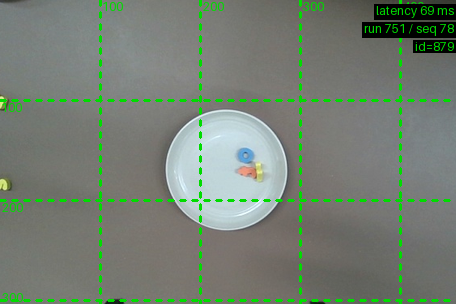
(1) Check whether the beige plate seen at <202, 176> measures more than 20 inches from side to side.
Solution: no
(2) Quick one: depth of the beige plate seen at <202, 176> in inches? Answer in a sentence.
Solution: It's about 21.0 inches away.
